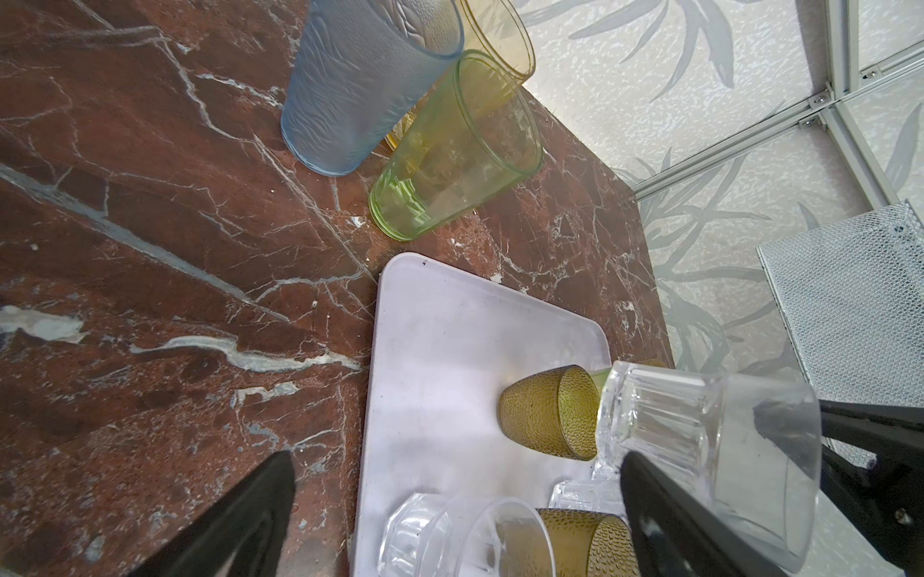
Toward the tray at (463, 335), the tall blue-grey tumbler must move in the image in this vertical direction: down.
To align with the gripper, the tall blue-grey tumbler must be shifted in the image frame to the right.
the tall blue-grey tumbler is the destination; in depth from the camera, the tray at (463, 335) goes closer
